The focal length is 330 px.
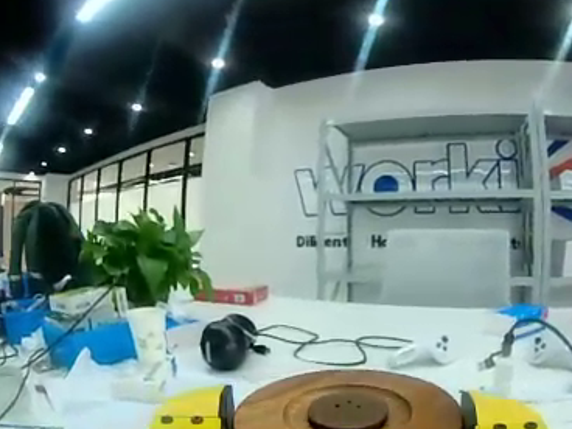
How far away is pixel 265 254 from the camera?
315.0cm

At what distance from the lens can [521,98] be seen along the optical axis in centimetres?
207.3

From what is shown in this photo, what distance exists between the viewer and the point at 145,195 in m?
4.793

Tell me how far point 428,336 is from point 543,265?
1390 millimetres

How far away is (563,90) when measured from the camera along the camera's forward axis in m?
1.870

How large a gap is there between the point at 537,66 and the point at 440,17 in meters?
0.941

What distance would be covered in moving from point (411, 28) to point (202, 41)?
182.2 cm

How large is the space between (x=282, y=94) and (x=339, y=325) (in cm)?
288.3

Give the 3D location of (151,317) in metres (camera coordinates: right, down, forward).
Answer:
(-0.229, 0.163, 0.499)

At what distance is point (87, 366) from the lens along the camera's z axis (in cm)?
42.2

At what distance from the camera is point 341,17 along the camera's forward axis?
2.343m

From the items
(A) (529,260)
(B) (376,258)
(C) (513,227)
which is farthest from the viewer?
(B) (376,258)

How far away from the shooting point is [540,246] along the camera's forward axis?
148.0 cm

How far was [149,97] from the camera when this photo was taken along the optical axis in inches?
144.57

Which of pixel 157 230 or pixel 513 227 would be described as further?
pixel 513 227

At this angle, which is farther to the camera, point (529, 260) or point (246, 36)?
point (246, 36)

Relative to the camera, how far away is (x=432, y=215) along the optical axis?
2369mm

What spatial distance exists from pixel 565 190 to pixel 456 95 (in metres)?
1.301

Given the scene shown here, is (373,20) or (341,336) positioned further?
(373,20)

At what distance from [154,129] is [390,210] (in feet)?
12.414

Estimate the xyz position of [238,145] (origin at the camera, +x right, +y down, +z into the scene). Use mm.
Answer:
(-480, -675, 3200)

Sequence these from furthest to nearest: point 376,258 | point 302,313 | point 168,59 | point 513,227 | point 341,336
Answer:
point 168,59, point 376,258, point 513,227, point 302,313, point 341,336

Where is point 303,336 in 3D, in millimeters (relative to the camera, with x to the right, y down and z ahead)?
(34, 280, 729)
